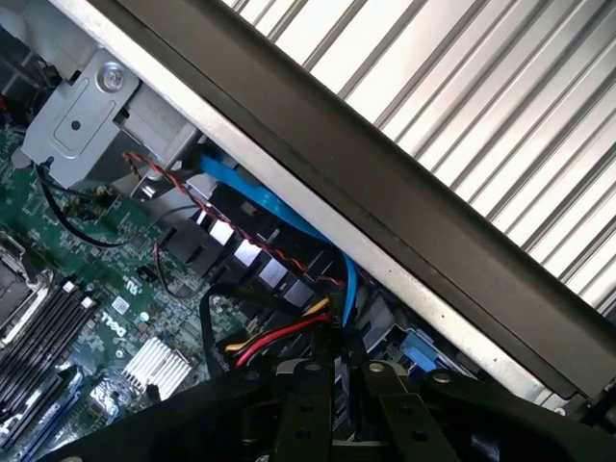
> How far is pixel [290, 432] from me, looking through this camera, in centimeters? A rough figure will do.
7 centimeters
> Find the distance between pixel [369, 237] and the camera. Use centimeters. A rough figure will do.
16 centimeters
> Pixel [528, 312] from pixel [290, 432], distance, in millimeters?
121 millimeters
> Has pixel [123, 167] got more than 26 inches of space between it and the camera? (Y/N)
N
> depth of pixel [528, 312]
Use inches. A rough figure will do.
6 inches
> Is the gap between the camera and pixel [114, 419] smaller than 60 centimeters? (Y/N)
Y
